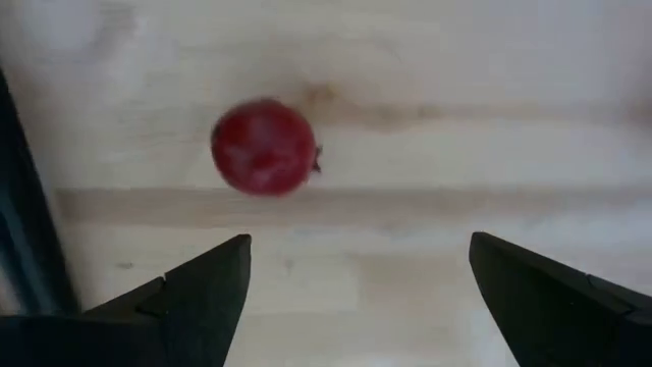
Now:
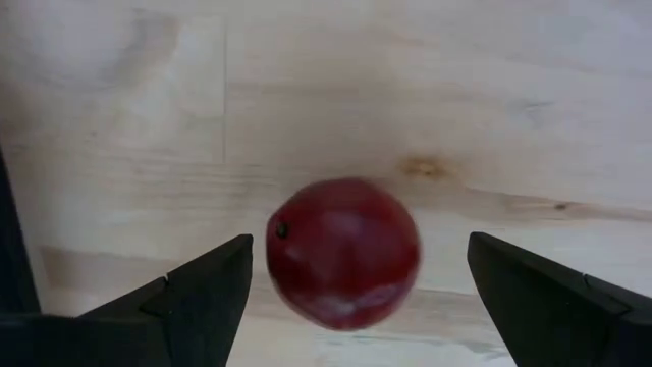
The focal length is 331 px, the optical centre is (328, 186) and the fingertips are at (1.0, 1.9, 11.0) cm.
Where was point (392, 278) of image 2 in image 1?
[291, 157]
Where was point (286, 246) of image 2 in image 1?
[223, 144]
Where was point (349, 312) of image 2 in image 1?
[266, 181]
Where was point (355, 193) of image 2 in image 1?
[265, 107]
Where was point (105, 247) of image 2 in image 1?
[105, 182]
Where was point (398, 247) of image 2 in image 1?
[296, 140]
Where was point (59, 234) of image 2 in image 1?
[70, 176]
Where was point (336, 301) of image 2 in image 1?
[258, 174]
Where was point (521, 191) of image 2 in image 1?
[386, 102]
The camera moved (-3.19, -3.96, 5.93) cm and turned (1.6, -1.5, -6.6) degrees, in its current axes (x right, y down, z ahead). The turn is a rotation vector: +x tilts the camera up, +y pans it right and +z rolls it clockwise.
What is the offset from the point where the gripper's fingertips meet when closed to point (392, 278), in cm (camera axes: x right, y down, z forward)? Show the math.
Match in image 1: (291, 157)
Lens distortion: small
With the camera's turn undone = (291, 157) rotated by (-1.6, 1.5, 6.6) degrees = (303, 163)
Disparity in y = 163 - 278 = -115 px
Pixels from centre = 163 - 186 = -23 px
Depth = (focal length * move down - pixels from centre * move ahead) / disparity = (331 * (-3.96) - (-23) * 5.93) / (-115) = (-1310.76 - (-136.39)) / (-115) = -1174.37 / (-115) = 10.2 cm
Right of the camera = (x - centre x) * depth / focal length = (392 - 328) * 10.2 / 331 = 2.0 cm
Down from the camera = (y - centre y) * depth / focal length = (278 - 186) * 10.2 / 331 = 2.8 cm
From the fingertips = (right, down, depth) - fingertips = (2.0, 2.8, 10.2) - (1.0, 1.9, 11.0) = (1.0, 0.9, -0.8) cm
Between the fingers? yes
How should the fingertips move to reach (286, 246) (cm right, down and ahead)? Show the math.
Match in image 1: (223, 144)
Lens distortion: small
With the camera's turn undone = (223, 144) rotated by (-1.6, 1.5, 6.6) degrees = (238, 142)
Disparity in y = 142 - 246 = -104 px
Pixels from centre = 142 - 186 = -44 px
Depth = (focal length * move down - pixels from centre * move ahead) / disparity = (331 * (-3.96) - (-44) * 5.93) / (-104) = (-1310.76 - (-260.92)) / (-104) = -1049.84 / (-104) = 10.1 cm
Right of the camera = (x - centre x) * depth / focal length = (286 - 328) * 10.1 / 331 = -1.3 cm
Down from the camera = (y - centre y) * depth / focal length = (246 - 186) * 10.1 / 331 = 1.8 cm
From the fingertips = (right, down, depth) - fingertips = (-1.3, 1.8, 10.1) - (1.0, 1.9, 11.0) = (-2.3, -0.1, -0.9) cm
Between the fingers? maybe
